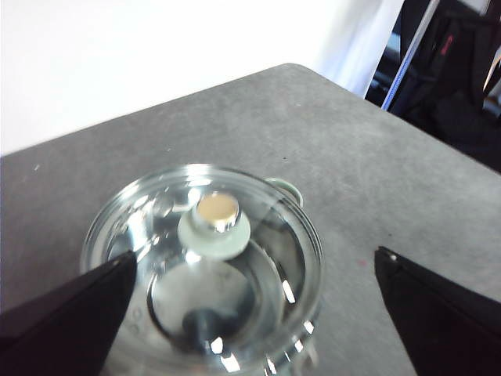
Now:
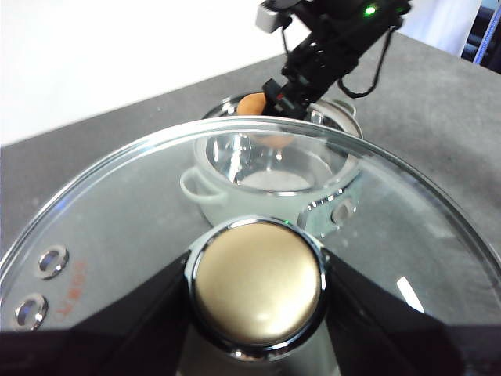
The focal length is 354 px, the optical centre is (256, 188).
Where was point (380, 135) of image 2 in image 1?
[317, 205]
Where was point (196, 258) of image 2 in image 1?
moved
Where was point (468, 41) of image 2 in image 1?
[375, 78]
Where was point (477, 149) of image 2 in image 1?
[414, 221]
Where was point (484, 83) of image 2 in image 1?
[407, 139]
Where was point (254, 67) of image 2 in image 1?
[167, 111]
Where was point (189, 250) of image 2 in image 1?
moved
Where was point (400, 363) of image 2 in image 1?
on the gripper
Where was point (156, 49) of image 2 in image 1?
[33, 92]
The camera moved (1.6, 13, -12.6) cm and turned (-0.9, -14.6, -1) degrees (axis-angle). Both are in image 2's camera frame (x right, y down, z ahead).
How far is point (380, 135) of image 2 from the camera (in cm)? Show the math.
Same point in image 1: (317, 205)
Lens distortion: small
Without the rotation = (317, 205) rotated by (0.9, 14.6, 1) degrees = (416, 203)
Parallax in y = 203 − 135 = 68 px
Pixels from centre = 203 − 188 = 15 px
Depth = (focal length × move down − pixels from centre × move ahead) / parallax = (354 × 13 − 15 × (-12.6)) / 68 = (4602 − (-189)) / 68 = 4791 / 68 = 70.5 cm
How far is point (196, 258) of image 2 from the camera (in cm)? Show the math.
Same point in image 1: it moved, so can't triangulate
Estimated depth ≈ 10.7 cm
